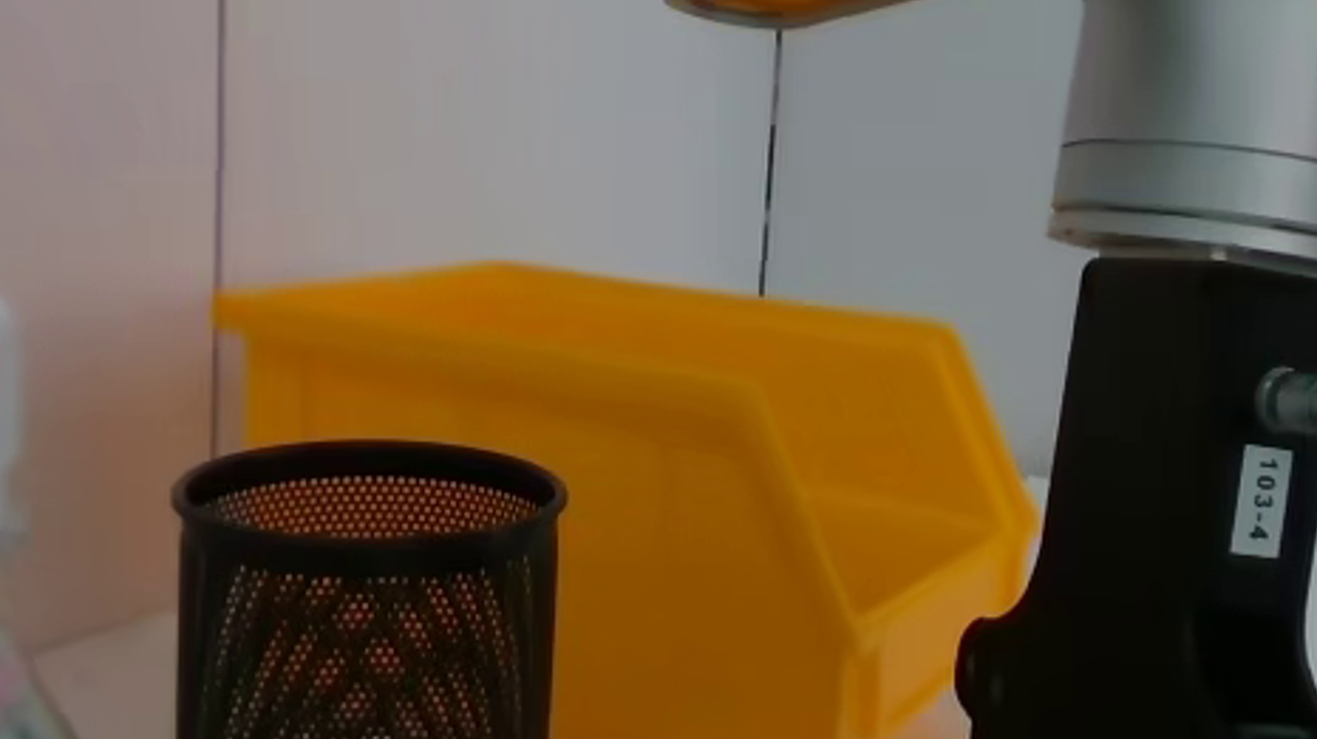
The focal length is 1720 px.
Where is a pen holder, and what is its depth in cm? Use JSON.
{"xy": [358, 717], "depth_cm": 34.3}
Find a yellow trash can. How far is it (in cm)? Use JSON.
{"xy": [669, 505], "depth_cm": 44.8}
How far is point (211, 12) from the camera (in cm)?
57.4
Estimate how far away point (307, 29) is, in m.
0.614
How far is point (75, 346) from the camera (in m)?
0.545
